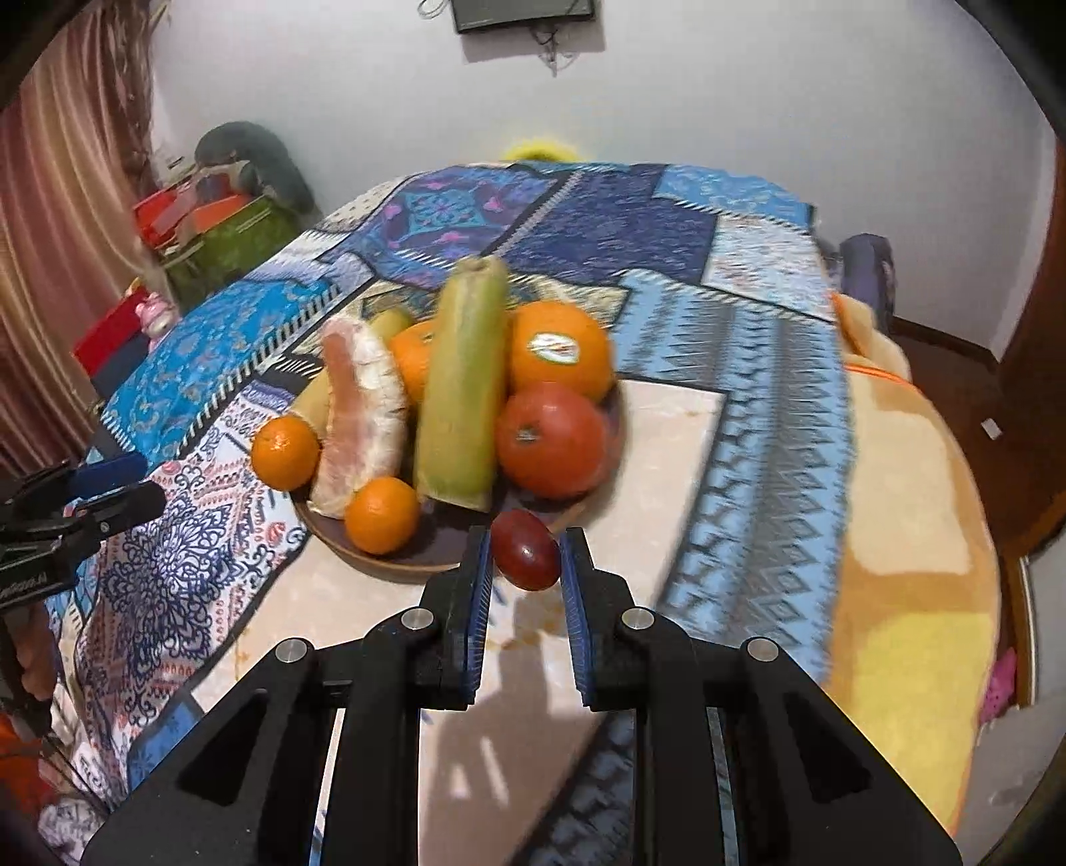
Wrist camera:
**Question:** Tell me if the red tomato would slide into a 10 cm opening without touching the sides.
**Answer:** yes

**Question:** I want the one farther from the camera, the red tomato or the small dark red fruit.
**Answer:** red tomato

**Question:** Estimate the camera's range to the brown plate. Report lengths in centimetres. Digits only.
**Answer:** 16.3

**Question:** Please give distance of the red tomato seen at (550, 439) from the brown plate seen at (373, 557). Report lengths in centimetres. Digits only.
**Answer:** 8.9

